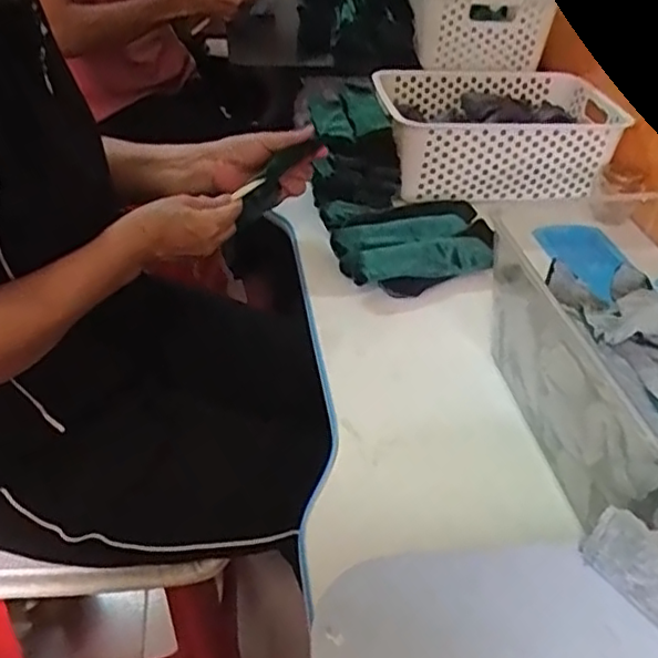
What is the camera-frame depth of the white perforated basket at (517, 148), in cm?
92.0
